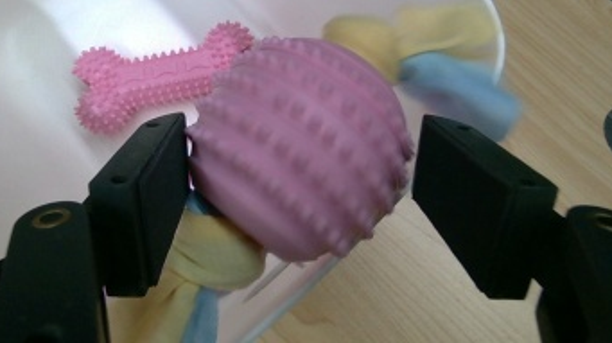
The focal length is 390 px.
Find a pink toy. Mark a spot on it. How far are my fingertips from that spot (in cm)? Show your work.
Where the fingertips would meet: pixel (301, 150), depth ≈ 11.2 cm
Pink toy: pixel (298, 133), depth ≈ 8.3 cm
Forward = object depth - fingertip depth = 8.3 - 11.2 = -2.9 cm
Right of the fingertips ≈ -0.3 cm
Down from the fingertips ≈ -0.5 cm
Straight-line distance = √(forward² + right² + down²) = √((-2.9)² + (-0.3)² + (-0.5)²) = 3.0 cm
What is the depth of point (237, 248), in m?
0.088
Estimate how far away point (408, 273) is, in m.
0.246
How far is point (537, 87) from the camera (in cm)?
28.6
